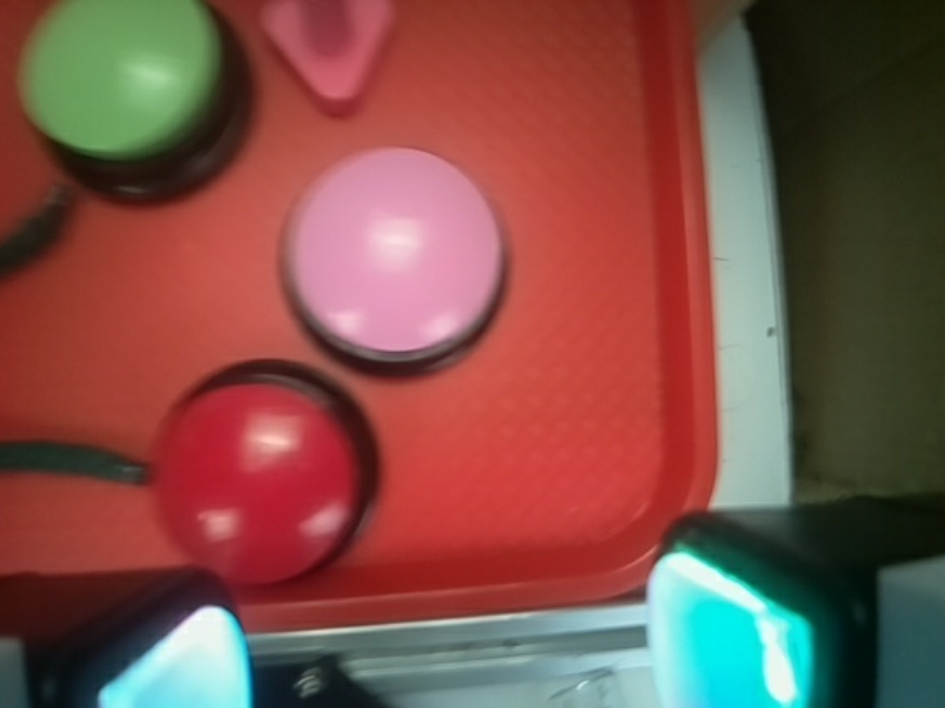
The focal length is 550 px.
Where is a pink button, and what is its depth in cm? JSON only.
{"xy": [396, 248], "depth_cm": 18.2}
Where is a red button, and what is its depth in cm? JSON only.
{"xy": [259, 487], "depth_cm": 18.3}
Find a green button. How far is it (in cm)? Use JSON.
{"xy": [117, 73], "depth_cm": 17.6}
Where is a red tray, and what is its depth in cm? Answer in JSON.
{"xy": [541, 461], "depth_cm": 22.0}
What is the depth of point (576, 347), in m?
0.22
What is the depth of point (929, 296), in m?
0.18
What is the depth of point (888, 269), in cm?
19.7
